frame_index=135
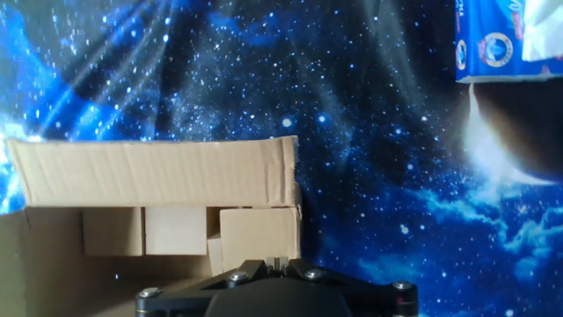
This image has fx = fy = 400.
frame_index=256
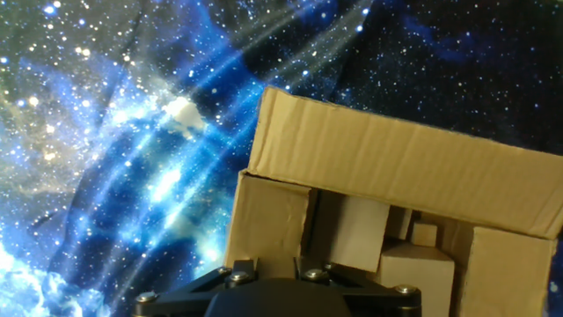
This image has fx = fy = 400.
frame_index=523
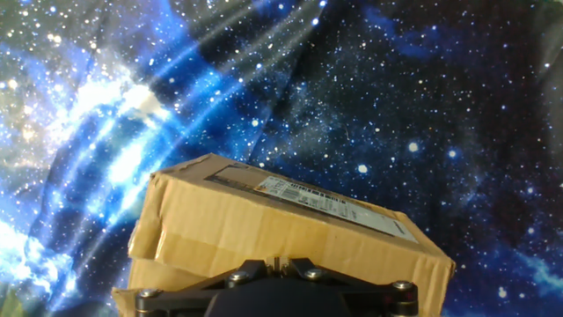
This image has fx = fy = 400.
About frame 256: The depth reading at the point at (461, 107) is 40cm.
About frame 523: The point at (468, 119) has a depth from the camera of 38cm.
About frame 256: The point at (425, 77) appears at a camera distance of 40cm.
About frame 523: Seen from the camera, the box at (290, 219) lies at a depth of 26cm.
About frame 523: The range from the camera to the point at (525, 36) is 37cm.
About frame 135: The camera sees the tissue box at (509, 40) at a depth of 37cm.
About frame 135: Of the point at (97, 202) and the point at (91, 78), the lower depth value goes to the point at (97, 202).
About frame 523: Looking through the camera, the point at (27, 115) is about 42cm away.
